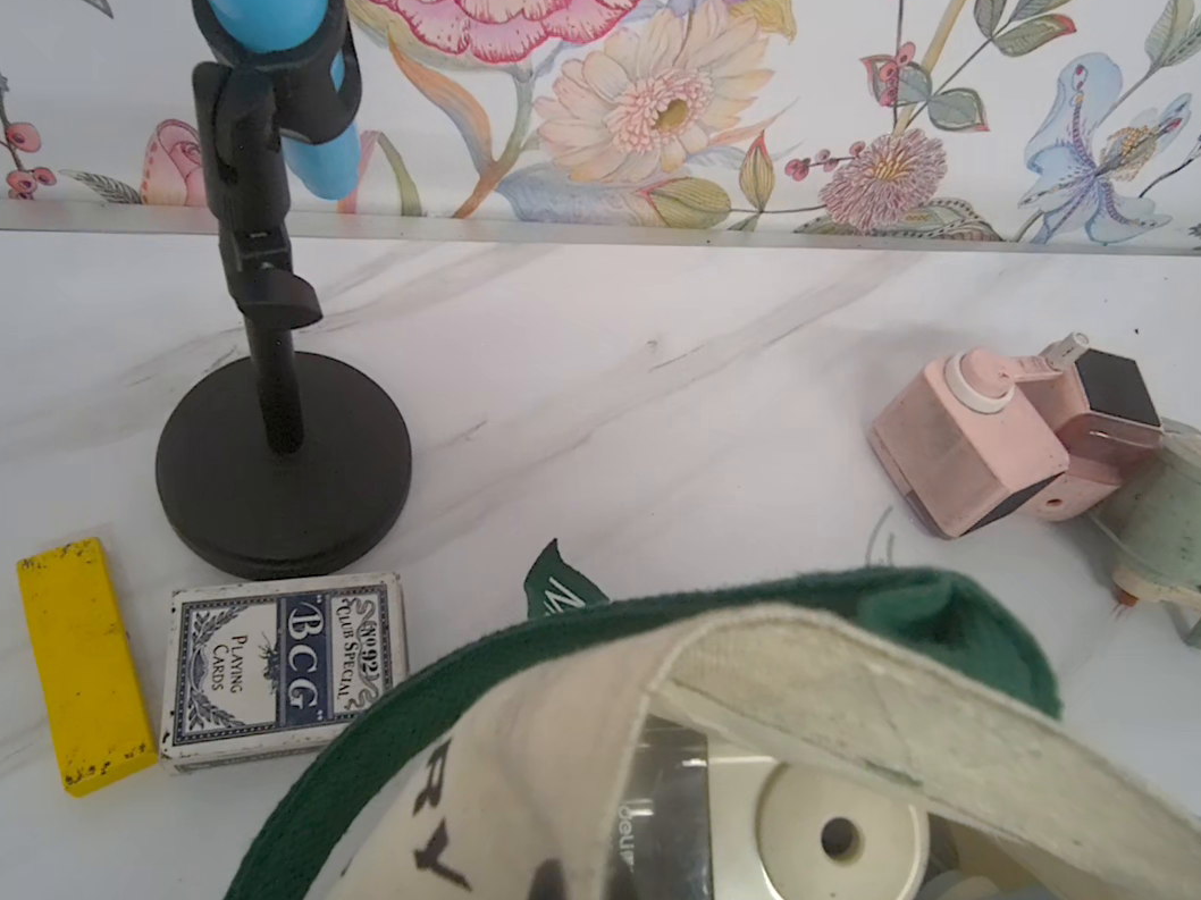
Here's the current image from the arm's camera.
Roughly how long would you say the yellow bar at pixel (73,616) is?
~91 mm
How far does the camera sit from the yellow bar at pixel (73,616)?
~300 mm
